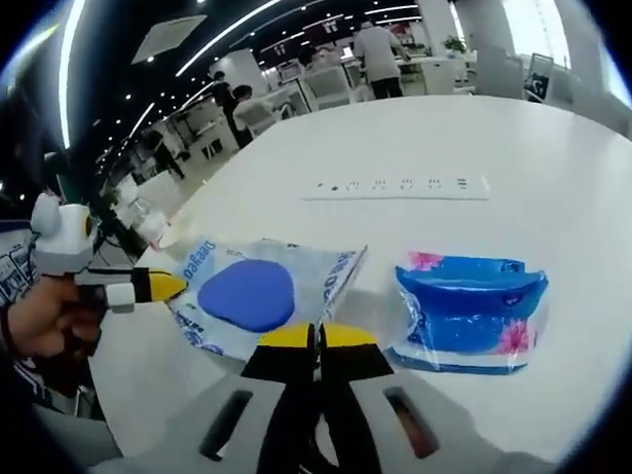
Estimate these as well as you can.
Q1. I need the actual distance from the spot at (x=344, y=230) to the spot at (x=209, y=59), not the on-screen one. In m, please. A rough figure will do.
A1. 5.50 metres

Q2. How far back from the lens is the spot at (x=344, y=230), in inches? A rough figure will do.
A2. 11 inches

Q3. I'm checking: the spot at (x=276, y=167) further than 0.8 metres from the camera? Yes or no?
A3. no

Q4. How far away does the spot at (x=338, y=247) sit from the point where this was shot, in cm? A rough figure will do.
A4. 26 centimetres

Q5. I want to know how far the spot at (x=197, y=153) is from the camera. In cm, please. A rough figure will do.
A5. 440 centimetres

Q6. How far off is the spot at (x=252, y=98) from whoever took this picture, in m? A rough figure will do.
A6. 2.16 metres

